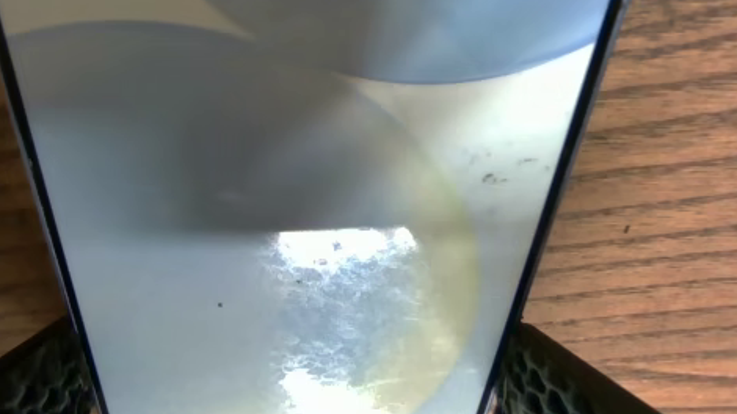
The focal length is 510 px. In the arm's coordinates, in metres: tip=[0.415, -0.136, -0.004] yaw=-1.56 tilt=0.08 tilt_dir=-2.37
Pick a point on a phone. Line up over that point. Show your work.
Phone: pixel (300, 55)
Spot straight below the gripper: (302, 346)
Gap right in the picture ≈ -0.001 m
Gap up in the picture ≈ 0.058 m
Picture right, in the arm's axes = (cos(yaw), sin(yaw)) = (cos(-1.56), sin(-1.56)) = (0.011, -1.000)
Picture up, in the arm's axes = (-sin(yaw), cos(yaw)) = (1.000, 0.011)
Move = gap right × picture right + gap up × picture up = -0.001 × (0.011, -1.000) + 0.058 × (1.000, 0.011) = (0.058, 0.002) m
New position = tip + move = (0.415, -0.136) + (0.058, 0.002) = (0.473, -0.134) m
Length of the move = √(0.058² + 0.002²) = 0.058 m
Lined up before the move (within 0.02 m)? 0.058 ≥ 0.02, so no
